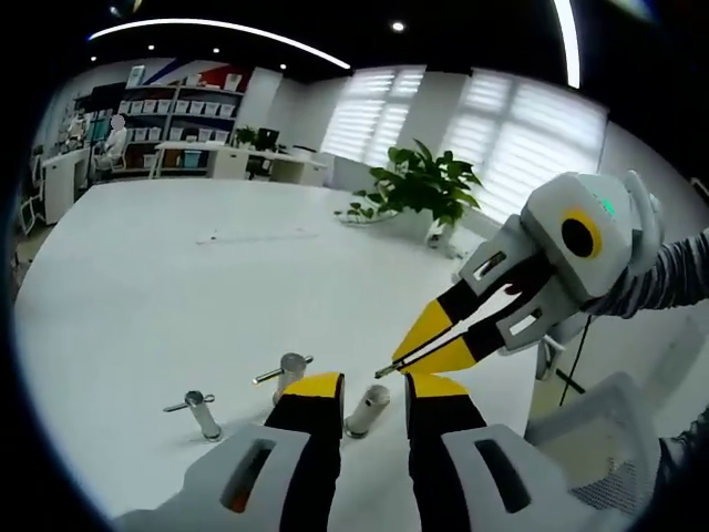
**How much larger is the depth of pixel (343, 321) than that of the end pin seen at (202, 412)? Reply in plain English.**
Depth-wise, pixel (343, 321) exceeds the end pin seen at (202, 412) by 0.22 metres.

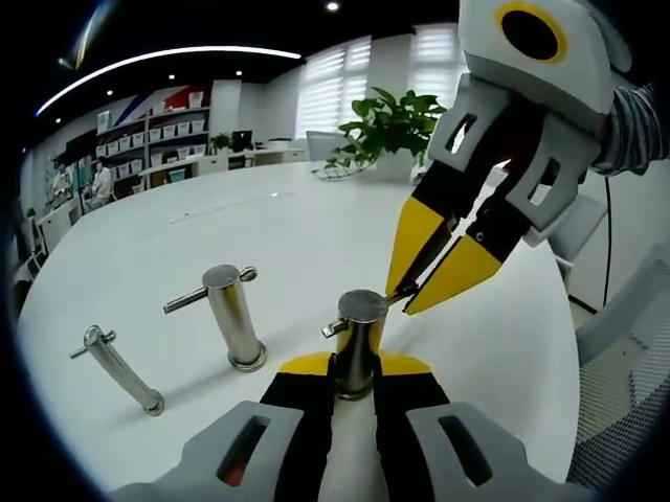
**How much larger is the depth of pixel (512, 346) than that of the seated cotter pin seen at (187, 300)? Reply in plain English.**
Depth-wise, pixel (512, 346) exceeds the seated cotter pin seen at (187, 300) by 0.06 metres.

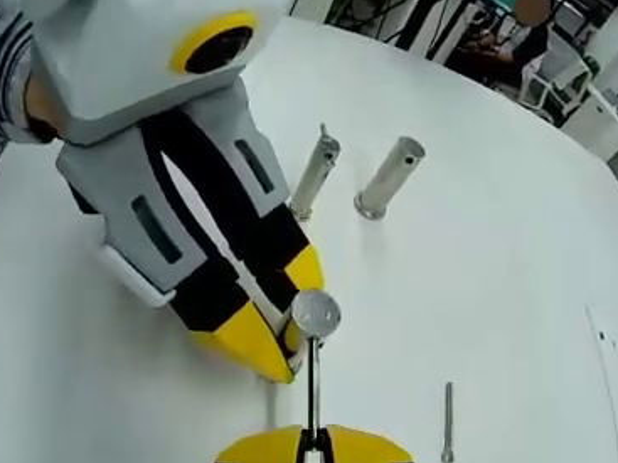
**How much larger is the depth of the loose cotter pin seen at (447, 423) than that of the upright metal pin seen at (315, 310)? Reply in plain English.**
Depth-wise, the loose cotter pin seen at (447, 423) exceeds the upright metal pin seen at (315, 310) by 0.05 metres.

